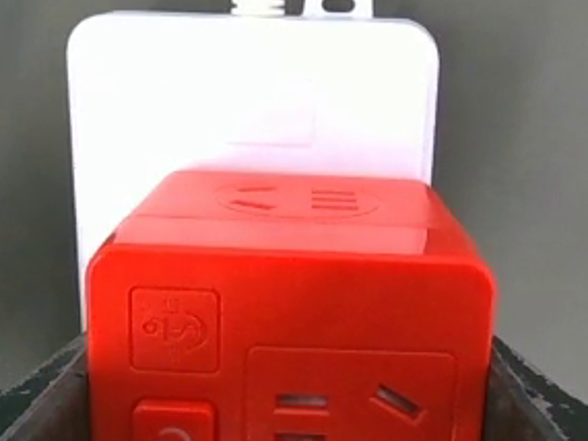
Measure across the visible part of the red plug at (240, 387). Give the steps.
Actual size ≈ 5.7 cm
Edges: (92, 383), (484, 394)
Size in pixels = √((484 - 92)² + (394 - 383)²) = 392 px
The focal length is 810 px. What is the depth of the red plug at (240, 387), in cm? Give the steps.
Distance from the camera = focal length · actual size / size in pixels = 810 · 5.7 / 392 = 11.8 cm
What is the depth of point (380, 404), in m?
0.119
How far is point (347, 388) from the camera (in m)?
0.118
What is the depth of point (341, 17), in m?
0.169
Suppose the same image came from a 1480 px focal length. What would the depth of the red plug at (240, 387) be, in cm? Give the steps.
Distance from the camera = focal length · actual size / size in pixels = 1480 · 5.7 / 392 = 21.5 cm
